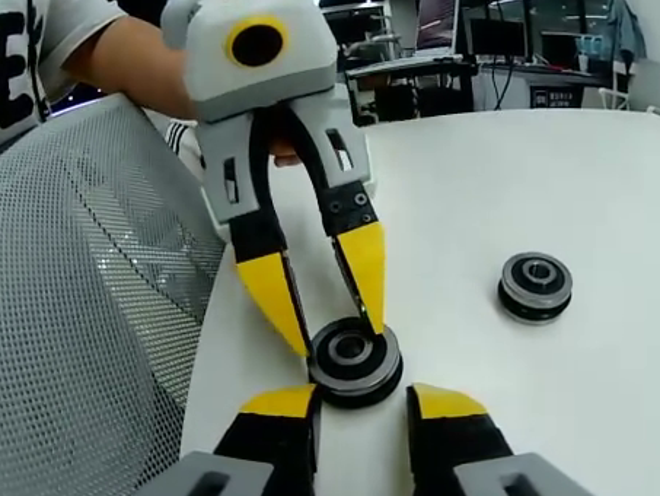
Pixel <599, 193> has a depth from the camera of 0.215 m.
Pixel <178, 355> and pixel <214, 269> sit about 0.100 m from each other.
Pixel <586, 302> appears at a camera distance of 0.130 m.
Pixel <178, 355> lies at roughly 0.174 m from the camera.
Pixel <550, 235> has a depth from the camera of 0.186 m.
